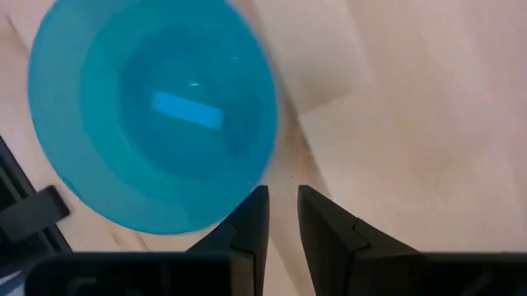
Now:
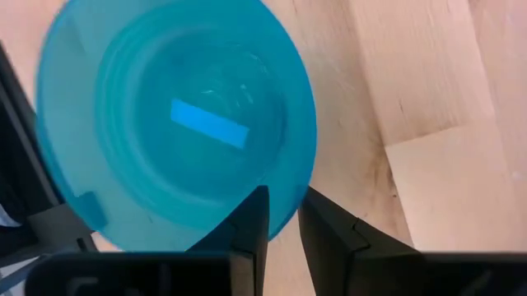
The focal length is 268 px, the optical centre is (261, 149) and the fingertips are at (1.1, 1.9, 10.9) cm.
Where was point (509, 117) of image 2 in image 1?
[385, 81]
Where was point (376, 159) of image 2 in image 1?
[291, 126]
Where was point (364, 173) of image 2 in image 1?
[283, 138]
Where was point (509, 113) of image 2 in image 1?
[385, 78]
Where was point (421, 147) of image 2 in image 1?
[325, 113]
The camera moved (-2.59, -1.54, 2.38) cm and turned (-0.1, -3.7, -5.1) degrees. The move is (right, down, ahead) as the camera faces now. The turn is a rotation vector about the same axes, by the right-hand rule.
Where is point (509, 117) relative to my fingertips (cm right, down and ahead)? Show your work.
Same point in image 1: (385, 81)
Lens distortion: small
Corrected for the turn = (385, 81) rotated by (0.1, 3.7, 5.1) degrees = (413, 91)
Disparity in x = 413 - 509 = -96 px
Pixels from centre = 413 - 261 = 152 px
Depth = (focal length × move right - pixels from centre × move ahead) / disparity = (268 × (-2.59) - 152 × 2.38) / (-96) = (-694.12 - 361.76) / (-96) = -1055.88 / (-96) = 11.0 cm
Right of the camera = (x - centre x) × depth / focal length = (509 - 261) × 11.0 / 268 = 10.2 cm
Down from the camera = (y - centre y) × depth / focal length = (117 - 149) × 11.0 / 268 = -1.3 cm
From the fingertips = (right, down, depth) - fingertips = (10.2, -1.3, 11.0) - (1.1, 1.9, 10.9) = (9.1, -3.2, 0.1) cm
Between the fingers? no
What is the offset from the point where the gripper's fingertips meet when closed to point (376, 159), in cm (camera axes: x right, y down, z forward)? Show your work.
Same point in image 1: (291, 126)
Lens distortion: small
Corrected for the turn = (291, 126) rotated by (0.1, 3.7, 5.1) degrees = (311, 129)
Disparity in x = 311 - 376 = -65 px
Pixels from centre = 311 - 261 = 50 px
Depth = (focal length × move right - pixels from centre × move ahead) / disparity = (268 × (-2.59) - 50 × 2.38) / (-65) = (-694.12 - 119) / (-65) = -813.12 / (-65) = 12.5 cm
Right of the camera = (x - centre x) × depth / focal length = (376 - 261) × 12.5 / 268 = 5.4 cm
Down from the camera = (y - centre y) × depth / focal length = (159 - 149) × 12.5 / 268 = 0.5 cm
From the fingertips = (right, down, depth) - fingertips = (5.4, 0.5, 12.5) - (1.1, 1.9, 10.9) = (4.3, -1.4, 1.6) cm
Between the fingers? no
